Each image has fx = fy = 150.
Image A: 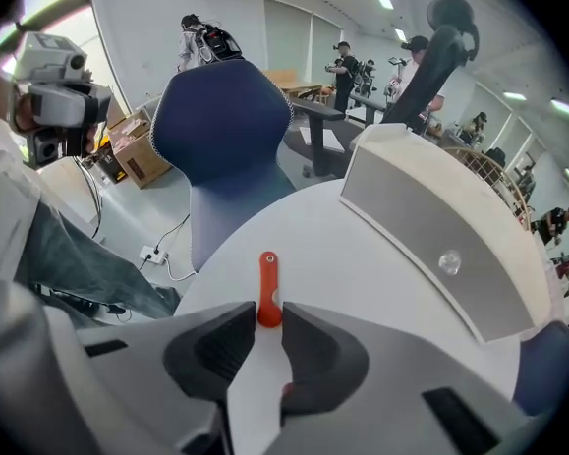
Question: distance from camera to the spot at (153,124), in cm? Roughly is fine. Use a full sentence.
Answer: The estimated depth of the spot at (153,124) from the camera is 29 cm.

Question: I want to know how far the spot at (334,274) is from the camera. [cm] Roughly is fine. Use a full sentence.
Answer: The z-distance from the camera to the spot at (334,274) is 12 cm.

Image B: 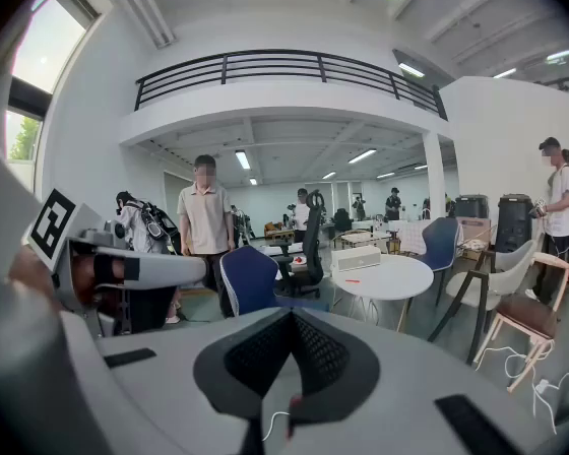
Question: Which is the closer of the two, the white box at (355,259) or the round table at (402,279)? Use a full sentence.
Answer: From the camera's viewpoint, the closer of the white box at (355,259) and the round table at (402,279) is the round table.

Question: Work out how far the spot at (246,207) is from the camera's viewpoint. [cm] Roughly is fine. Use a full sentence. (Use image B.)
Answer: The spot at (246,207) has a depth from the camera of 495 cm.

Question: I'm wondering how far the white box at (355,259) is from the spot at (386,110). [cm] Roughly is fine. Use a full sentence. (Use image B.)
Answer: The actual distance between the spot at (386,110) and the white box at (355,259) is close to 264 cm.

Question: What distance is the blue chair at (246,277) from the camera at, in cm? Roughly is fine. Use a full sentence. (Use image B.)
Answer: As far as I can tell, the blue chair at (246,277) is 77 cm from the camera.

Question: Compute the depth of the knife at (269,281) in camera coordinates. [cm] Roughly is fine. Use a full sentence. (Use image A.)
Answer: From the lens, the knife at (269,281) is about 12 cm away.

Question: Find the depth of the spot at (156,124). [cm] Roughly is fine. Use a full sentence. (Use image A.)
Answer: Along the camera's viewing axis, the spot at (156,124) is 29 cm out.

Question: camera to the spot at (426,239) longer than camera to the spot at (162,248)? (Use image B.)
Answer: no

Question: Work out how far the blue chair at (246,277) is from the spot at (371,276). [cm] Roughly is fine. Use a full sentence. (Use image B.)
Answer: Between the blue chair at (246,277) and the spot at (371,276), the distance is 62 cm.

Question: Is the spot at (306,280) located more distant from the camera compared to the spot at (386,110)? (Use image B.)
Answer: no

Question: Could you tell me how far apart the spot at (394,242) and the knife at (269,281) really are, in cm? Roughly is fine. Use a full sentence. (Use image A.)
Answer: Between the spot at (394,242) and the knife at (269,281), the distance is 13 cm.

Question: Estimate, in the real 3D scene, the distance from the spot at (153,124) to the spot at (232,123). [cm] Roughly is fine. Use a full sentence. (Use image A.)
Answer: Between the spot at (153,124) and the spot at (232,123), the distance is 24 cm.

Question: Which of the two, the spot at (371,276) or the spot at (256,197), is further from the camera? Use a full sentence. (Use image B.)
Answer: As for the spot at (371,276) and the spot at (256,197), the farther away is the spot at (256,197).

